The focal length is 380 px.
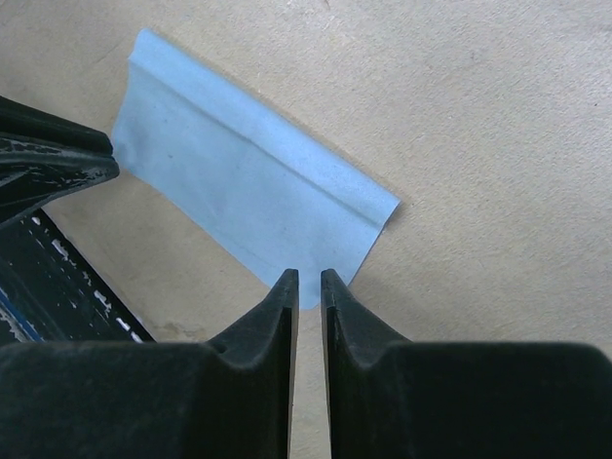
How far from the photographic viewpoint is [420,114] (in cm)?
14.8

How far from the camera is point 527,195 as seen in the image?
141 mm

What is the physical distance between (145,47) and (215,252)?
0.330 ft

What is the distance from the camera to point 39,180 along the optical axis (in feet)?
0.49

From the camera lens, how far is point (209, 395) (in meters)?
0.04

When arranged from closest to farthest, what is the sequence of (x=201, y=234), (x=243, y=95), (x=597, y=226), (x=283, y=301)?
(x=283, y=301) < (x=597, y=226) < (x=243, y=95) < (x=201, y=234)

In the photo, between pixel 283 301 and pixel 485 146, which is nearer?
pixel 283 301

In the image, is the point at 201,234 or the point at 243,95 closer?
the point at 243,95

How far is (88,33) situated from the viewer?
0.619ft

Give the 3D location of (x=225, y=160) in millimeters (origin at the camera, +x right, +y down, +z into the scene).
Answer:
(-37, -32, 177)

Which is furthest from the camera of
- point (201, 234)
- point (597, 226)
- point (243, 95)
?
point (201, 234)

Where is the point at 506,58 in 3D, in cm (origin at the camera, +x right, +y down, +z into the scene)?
(7.2, -6.1, 13.5)

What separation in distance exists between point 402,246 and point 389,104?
0.188 ft

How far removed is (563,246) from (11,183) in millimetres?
208

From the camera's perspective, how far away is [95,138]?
165 mm

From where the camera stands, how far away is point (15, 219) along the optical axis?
0.16 meters

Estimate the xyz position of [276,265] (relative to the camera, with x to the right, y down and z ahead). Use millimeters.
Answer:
(-14, 17, 179)

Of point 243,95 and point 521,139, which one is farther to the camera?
point 243,95

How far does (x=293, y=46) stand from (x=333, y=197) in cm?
6.4

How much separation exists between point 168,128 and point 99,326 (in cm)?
12.3

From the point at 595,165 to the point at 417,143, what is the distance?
2.45 inches

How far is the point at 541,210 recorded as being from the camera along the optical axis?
0.14m

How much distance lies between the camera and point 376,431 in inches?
1.78
